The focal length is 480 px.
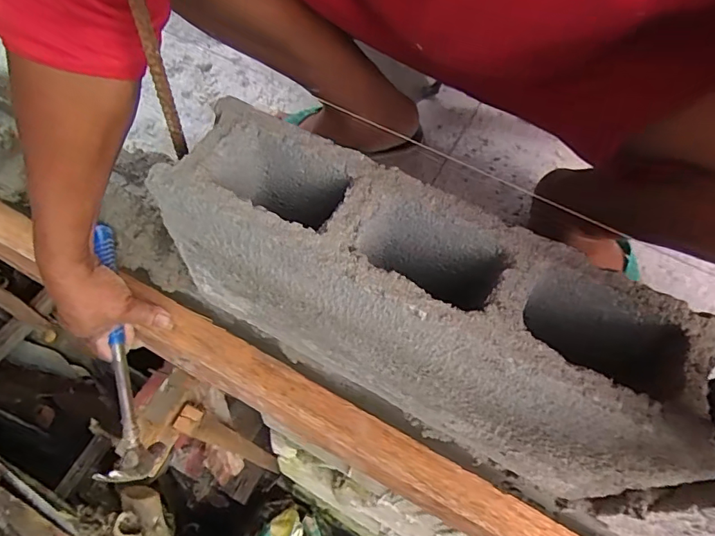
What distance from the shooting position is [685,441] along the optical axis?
25.9cm

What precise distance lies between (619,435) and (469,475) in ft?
0.71

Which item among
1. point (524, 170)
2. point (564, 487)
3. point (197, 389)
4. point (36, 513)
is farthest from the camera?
point (36, 513)

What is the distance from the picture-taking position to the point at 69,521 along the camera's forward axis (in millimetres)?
1438

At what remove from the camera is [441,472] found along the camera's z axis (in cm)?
46.7

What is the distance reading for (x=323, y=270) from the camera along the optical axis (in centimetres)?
30.2

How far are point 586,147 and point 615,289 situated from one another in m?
0.12

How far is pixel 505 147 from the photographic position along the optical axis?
0.68 m

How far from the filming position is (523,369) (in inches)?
10.89

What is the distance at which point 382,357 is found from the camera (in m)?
0.37

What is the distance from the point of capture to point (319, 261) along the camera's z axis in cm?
29.7

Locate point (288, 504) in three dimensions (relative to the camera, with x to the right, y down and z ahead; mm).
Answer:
(-248, 845, 1721)

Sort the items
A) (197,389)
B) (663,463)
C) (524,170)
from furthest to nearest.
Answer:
(197,389) > (524,170) > (663,463)

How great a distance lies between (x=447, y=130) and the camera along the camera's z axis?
27.25 inches

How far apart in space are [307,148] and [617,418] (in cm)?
25.4

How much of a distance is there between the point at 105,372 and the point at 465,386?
1.95 metres

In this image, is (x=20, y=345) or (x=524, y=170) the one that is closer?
(x=524, y=170)

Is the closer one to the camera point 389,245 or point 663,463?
point 663,463

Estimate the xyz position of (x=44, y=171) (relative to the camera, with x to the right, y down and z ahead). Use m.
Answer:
(-0.250, -0.077, 0.378)

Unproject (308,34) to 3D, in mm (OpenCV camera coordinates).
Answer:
(-46, -221, 455)

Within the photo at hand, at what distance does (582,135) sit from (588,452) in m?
0.22

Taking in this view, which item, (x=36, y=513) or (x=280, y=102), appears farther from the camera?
(x=36, y=513)

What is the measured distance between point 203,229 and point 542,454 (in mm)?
303
